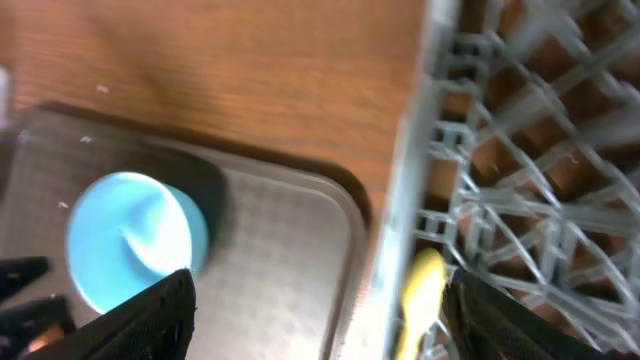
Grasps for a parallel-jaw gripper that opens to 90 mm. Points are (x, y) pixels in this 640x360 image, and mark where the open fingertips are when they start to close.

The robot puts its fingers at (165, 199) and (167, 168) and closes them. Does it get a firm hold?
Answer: Yes

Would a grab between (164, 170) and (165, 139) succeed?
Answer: No

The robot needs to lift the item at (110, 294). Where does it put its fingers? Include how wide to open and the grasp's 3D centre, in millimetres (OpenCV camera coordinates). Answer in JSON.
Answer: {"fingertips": [[120, 165], [142, 210]], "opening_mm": 49, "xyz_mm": [-171, 9, 298]}

